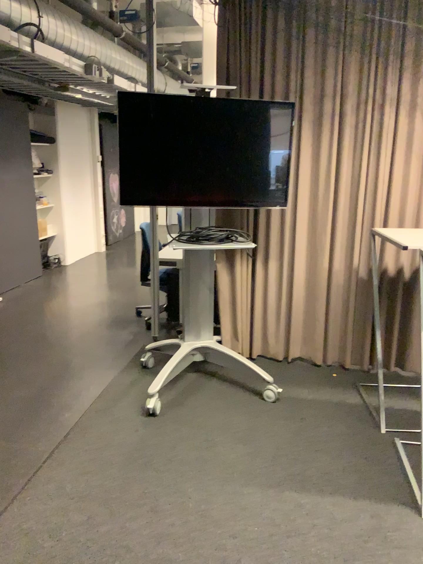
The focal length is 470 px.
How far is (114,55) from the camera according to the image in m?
4.50

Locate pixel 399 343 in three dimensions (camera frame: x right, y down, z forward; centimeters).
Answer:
(135, 49, 337)

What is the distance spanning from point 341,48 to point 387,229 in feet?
3.92

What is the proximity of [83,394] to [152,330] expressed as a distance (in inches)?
28.6

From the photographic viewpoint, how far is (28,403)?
2963 millimetres

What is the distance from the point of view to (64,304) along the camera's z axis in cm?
495

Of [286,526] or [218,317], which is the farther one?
[218,317]

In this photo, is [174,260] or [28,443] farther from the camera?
[174,260]

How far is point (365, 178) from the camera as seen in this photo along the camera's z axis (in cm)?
320

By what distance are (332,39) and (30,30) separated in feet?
6.66

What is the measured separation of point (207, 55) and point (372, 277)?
1.83 m

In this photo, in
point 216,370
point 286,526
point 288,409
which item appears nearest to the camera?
point 286,526

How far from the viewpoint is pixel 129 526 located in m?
1.99

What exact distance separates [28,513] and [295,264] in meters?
2.26

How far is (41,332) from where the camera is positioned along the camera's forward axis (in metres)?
4.13

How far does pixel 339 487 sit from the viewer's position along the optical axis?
2.23 metres

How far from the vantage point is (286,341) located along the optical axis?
358 centimetres

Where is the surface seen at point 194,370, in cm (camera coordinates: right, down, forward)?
(-12, 70, 346)

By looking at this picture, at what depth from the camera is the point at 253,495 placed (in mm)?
2178

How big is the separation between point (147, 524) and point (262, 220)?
2076mm

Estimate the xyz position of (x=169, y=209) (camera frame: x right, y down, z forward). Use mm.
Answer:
(-277, -450, 3170)

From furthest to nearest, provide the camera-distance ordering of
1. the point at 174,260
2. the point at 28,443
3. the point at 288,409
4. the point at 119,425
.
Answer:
1. the point at 174,260
2. the point at 288,409
3. the point at 119,425
4. the point at 28,443

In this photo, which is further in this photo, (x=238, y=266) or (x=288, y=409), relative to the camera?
(x=238, y=266)
